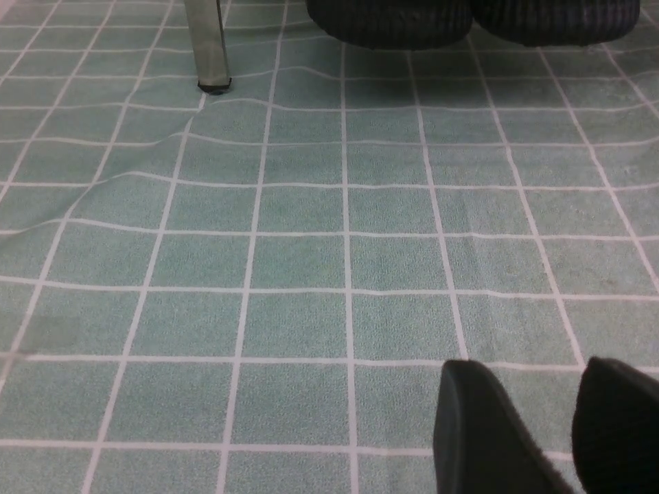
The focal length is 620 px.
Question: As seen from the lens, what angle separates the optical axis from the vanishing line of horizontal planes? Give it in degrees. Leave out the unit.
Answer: 42

